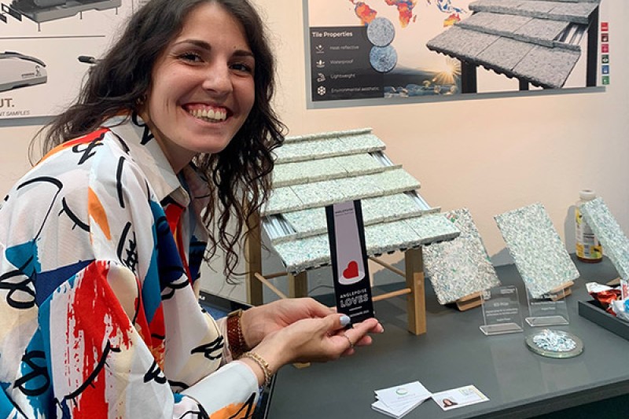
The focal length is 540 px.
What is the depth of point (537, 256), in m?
1.65
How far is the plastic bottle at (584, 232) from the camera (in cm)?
194.8
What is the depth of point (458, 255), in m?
1.59
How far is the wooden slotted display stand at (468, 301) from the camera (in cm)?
159.1
